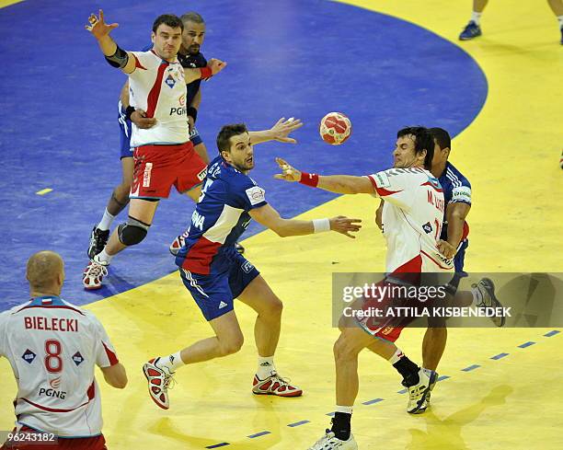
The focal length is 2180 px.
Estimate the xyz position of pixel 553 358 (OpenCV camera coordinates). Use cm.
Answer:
(248, 122, 1991)

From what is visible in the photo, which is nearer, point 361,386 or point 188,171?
point 361,386

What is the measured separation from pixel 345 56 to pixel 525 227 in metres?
11.3

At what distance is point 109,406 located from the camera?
18641 mm

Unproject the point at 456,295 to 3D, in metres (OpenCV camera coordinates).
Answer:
(1.57, 0.63, 19.48)

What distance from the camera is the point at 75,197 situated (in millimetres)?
26953

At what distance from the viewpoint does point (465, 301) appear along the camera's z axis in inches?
781

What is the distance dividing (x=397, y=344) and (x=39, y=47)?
17.4 metres

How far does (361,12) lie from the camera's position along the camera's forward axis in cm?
3994

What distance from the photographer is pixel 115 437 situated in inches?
693

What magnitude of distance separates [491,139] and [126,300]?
8.56m

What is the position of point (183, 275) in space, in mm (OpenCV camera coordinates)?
(-847, 438, 18844)

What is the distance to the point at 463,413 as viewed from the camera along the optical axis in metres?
18.3

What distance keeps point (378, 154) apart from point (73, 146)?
4.22m

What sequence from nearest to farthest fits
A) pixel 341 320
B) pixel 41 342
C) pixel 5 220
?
1. pixel 41 342
2. pixel 341 320
3. pixel 5 220

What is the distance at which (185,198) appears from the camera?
89.4 feet

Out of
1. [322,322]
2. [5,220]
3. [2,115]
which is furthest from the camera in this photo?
[2,115]

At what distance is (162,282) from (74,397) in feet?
30.9

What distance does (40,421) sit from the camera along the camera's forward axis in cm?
1395

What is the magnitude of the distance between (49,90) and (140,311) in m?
11.9

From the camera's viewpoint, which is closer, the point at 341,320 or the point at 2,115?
the point at 341,320

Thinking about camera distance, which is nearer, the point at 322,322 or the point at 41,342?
the point at 41,342

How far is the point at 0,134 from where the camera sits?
3052cm
